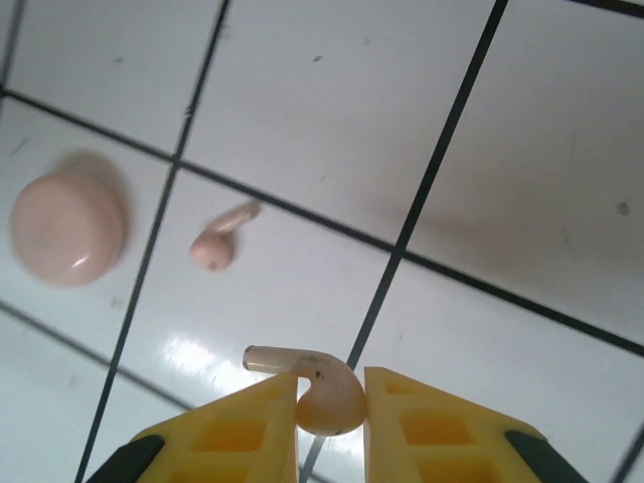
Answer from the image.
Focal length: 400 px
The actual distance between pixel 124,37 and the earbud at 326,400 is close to 6.8 in.
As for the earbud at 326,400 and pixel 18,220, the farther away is pixel 18,220.
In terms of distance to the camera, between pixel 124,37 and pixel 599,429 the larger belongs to pixel 124,37.
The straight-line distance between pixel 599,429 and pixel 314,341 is 4.1 in.
